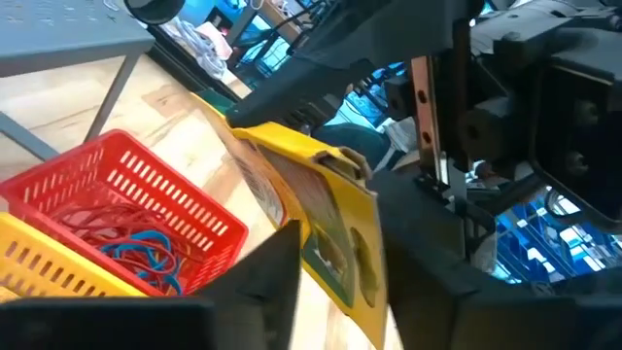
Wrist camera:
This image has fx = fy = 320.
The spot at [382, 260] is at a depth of 84 mm.
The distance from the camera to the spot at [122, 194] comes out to 299 mm.
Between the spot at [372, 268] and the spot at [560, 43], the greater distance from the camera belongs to the spot at [560, 43].
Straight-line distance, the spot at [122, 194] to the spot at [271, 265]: 286 mm.
